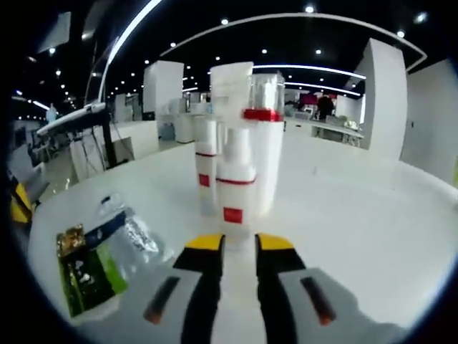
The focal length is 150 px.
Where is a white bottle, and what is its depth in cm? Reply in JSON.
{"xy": [236, 171], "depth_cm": 9.8}
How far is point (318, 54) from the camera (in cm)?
275.4
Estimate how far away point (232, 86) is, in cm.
15.0
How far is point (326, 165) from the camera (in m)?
0.36
